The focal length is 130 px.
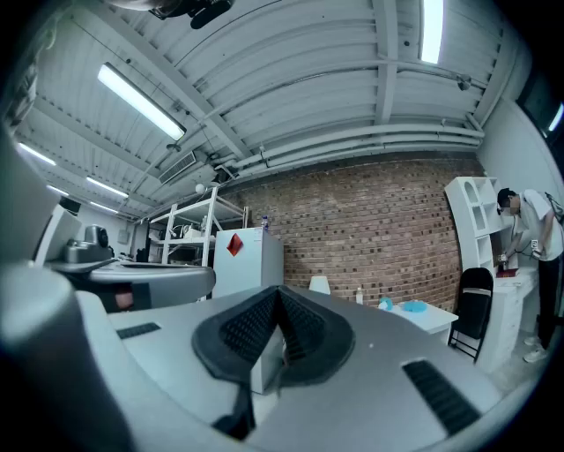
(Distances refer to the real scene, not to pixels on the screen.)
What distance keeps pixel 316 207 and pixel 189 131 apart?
2036 millimetres

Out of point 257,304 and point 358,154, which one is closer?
point 257,304

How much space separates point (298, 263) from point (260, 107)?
73.48 inches

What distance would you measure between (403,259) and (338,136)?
1455 mm

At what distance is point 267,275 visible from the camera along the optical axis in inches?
41.36

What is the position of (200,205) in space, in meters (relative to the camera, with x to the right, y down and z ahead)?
(-0.915, -0.180, 1.377)

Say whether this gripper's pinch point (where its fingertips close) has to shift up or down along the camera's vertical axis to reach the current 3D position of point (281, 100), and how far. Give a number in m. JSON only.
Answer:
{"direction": "up", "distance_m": 1.409}

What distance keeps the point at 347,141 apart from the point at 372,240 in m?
1.134

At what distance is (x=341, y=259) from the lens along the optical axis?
129.2cm

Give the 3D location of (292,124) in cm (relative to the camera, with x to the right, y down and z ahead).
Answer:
(14.5, -125.0, 151.3)

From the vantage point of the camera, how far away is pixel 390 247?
112.7 centimetres

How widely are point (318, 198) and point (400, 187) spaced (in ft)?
3.300

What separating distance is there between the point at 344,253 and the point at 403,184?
110.4cm

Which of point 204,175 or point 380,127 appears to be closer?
point 380,127

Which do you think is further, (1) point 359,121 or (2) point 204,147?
(2) point 204,147

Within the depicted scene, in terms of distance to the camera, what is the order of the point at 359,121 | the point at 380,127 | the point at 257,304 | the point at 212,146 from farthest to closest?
1. the point at 212,146
2. the point at 359,121
3. the point at 380,127
4. the point at 257,304

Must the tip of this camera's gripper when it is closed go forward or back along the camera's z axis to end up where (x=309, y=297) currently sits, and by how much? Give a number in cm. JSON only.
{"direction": "back", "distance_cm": 2.2}

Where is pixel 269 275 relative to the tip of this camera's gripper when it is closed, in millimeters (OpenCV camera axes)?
(-94, 414, 981)

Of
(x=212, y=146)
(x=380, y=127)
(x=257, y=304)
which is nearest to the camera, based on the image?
(x=257, y=304)

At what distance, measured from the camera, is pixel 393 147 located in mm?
1236

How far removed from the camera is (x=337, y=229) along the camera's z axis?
1395 mm

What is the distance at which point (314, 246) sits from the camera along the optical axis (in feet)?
4.706

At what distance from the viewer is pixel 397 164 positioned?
1.285 metres

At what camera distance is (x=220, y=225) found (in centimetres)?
198.3

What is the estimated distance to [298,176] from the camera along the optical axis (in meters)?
1.768

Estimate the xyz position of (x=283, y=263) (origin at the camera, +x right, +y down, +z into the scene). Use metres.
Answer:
(0.026, 0.477, 1.457)

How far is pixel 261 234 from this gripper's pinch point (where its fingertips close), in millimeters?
937
